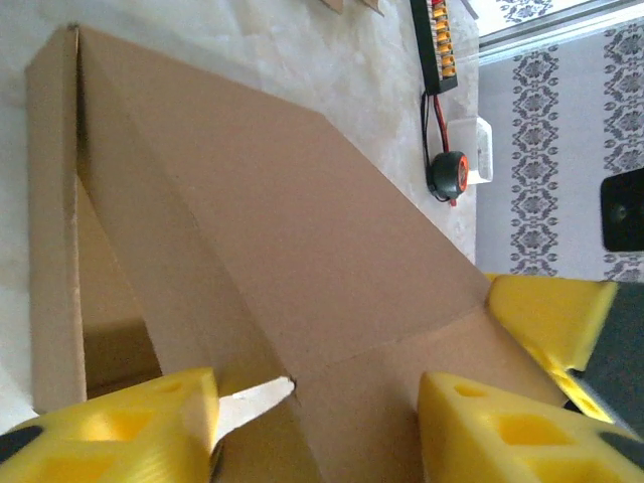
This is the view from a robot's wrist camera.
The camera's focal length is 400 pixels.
> distance camera pixel (387, 70)
42.2 cm.
> How long would a straight line from the lid seen at (302, 231) to pixel (350, 109) be?
27.1 cm.
> Distance from camera: which is greater, the lid seen at (302, 231) or pixel (476, 462)?
The lid seen at (302, 231).
